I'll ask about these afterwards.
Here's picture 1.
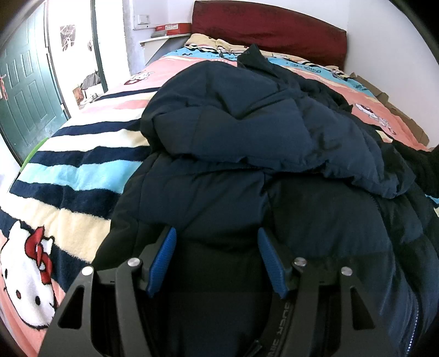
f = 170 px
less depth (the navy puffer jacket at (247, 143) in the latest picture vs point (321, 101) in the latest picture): The navy puffer jacket at (247, 143) in the latest picture
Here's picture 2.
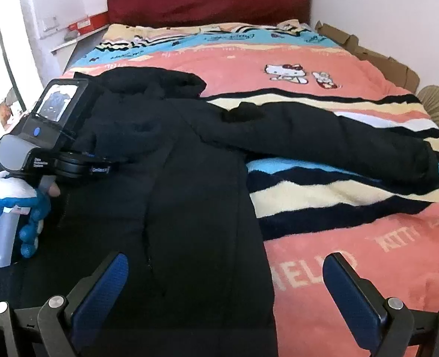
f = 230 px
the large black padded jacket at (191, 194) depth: 27.5 cm
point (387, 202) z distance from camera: 26.3 cm
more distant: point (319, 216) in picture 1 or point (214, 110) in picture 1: Point (214, 110) in picture 1
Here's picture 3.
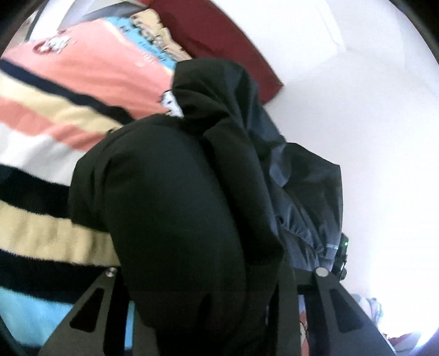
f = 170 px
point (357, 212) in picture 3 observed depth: 79.6 cm
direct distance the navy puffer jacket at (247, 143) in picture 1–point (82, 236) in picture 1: 17.1 cm
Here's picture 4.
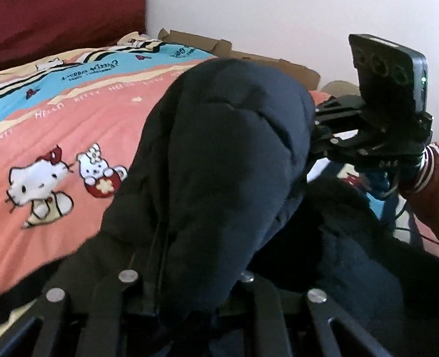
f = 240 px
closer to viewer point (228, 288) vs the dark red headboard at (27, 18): Point (228, 288)
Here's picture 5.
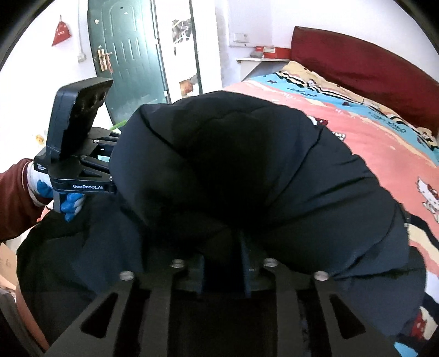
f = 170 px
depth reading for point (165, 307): 4.9 cm
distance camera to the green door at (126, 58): 114.6 cm
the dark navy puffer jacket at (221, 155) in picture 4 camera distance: 8.2 cm
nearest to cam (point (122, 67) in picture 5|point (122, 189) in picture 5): Point (122, 189) in picture 5
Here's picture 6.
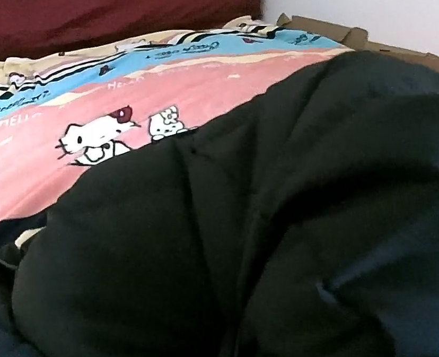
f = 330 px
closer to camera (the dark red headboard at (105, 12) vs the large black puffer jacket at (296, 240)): The large black puffer jacket
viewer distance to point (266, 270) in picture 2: 18.5 cm
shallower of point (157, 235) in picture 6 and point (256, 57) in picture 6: Point (157, 235) in picture 6
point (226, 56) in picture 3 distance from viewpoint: 112.0 cm
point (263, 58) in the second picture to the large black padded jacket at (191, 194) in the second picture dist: 77.7 cm
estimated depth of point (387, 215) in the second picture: 25.7 cm
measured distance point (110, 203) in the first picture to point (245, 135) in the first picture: 14.8 cm
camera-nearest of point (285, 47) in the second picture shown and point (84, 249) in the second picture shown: Point (84, 249) in the second picture shown
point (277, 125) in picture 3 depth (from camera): 145.2 cm
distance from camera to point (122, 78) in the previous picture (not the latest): 124.5 cm
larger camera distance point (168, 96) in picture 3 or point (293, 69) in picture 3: Point (293, 69) in picture 3
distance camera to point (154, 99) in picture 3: 36.7 cm
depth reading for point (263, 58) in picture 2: 82.6 cm
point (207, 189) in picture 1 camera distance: 12.7 cm
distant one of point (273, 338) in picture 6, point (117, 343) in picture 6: Point (117, 343) in picture 6
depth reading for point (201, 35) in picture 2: 114.3 cm
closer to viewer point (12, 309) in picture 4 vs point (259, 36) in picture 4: Point (12, 309) in picture 4
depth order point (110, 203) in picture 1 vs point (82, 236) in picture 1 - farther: Point (110, 203) in picture 1
